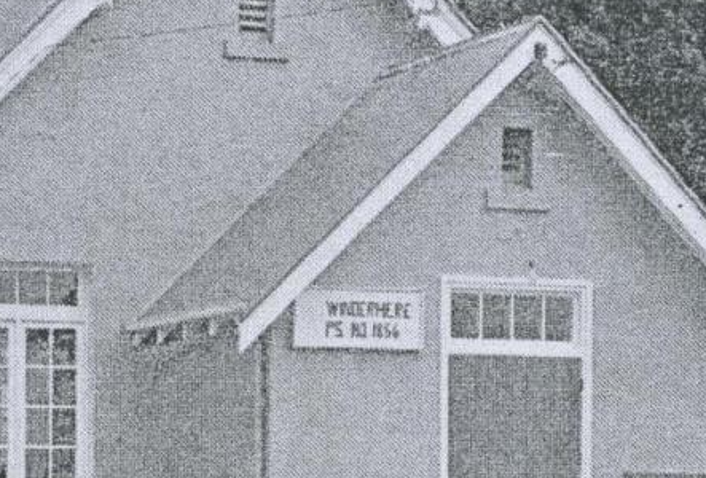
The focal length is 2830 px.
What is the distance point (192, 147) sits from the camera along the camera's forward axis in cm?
2518

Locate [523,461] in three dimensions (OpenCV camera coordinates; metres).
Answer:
(1.41, 1.84, 23.46)

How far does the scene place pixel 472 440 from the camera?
919 inches

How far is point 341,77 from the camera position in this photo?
25.8 metres

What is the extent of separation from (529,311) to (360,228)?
1.95 meters

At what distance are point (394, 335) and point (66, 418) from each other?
349 centimetres

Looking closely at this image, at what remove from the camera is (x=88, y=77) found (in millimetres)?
24809

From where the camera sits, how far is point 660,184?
2335 centimetres

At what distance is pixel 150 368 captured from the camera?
24745mm

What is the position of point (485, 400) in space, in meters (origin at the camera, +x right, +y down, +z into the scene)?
(1.09, 1.34, 23.38)

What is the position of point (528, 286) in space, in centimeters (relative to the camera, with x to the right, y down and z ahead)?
(145, 39, 2341)

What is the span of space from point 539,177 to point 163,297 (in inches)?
142

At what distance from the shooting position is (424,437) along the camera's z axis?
2306 cm

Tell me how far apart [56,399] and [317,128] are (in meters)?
3.41

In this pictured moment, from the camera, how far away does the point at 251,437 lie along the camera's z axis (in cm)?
2294

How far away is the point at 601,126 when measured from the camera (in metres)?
23.1

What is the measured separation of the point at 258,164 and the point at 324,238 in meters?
3.35

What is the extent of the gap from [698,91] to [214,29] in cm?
1036
